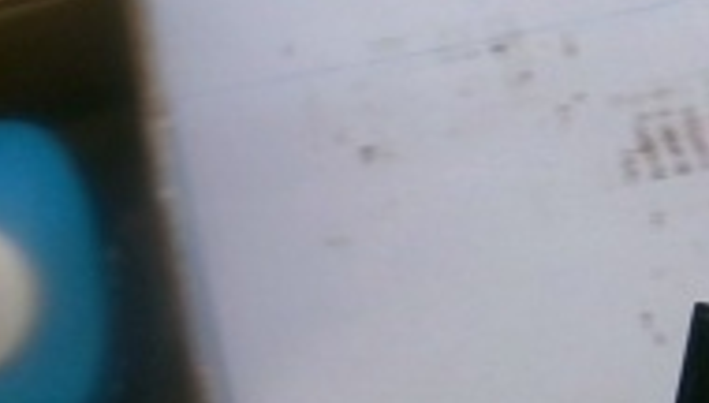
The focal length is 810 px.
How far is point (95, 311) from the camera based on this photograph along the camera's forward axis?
18.7 centimetres

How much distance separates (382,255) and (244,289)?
0.063m

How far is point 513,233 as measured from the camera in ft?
1.239

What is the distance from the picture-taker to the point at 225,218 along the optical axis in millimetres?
358

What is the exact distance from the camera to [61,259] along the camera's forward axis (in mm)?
179

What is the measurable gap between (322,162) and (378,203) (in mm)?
31

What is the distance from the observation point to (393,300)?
0.365m

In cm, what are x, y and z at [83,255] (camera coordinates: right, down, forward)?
(-6.5, 1.3, 18.8)

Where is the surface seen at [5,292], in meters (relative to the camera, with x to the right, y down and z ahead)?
(-0.070, 0.018, 0.154)

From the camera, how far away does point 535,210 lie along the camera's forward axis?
0.380 m

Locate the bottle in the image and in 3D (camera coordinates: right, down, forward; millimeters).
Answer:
(35, 292), at (-69, 19, 165)

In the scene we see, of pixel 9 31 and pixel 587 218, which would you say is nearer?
pixel 9 31

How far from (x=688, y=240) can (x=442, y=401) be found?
5.18 inches

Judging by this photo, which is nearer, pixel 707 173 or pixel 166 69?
pixel 166 69

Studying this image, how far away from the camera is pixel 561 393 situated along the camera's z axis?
37.2 cm

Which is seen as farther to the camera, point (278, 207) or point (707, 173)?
point (707, 173)

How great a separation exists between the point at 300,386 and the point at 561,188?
0.146m

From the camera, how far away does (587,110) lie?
0.390m

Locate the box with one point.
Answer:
(180,389)
